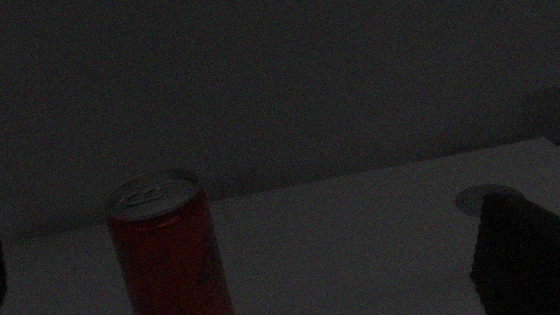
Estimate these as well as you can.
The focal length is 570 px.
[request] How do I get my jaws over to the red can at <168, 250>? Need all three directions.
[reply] 3.3 centimetres left, 10.8 centimetres down, 14.8 centimetres forward
